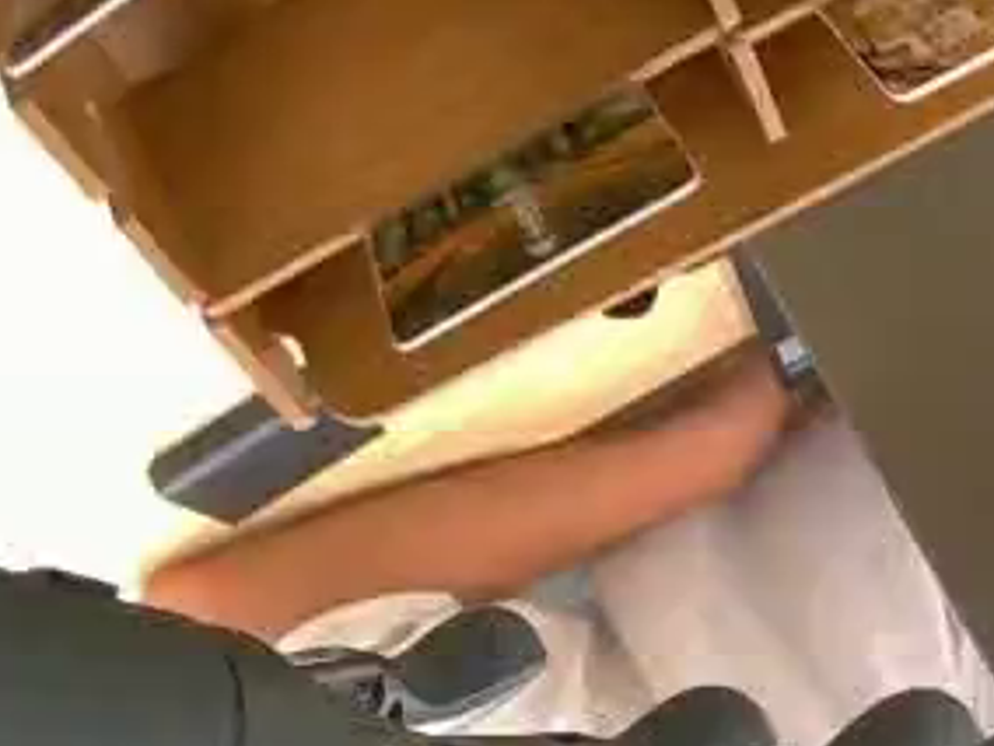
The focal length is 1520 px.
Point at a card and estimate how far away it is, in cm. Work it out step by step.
Pixel: (596, 176)
Endpoints: (384, 293), (670, 130)
Span in the image = sqrt((670 - 384)^2 + (293 - 130)^2) = 329 px
Physical span ≈ 5.2 cm
Distance = focal length * physical span / span in the image = 1520 * 5.2 / 329 = 24.0 cm
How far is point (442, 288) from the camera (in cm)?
23.3
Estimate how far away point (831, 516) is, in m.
0.649
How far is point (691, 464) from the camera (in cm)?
66.2
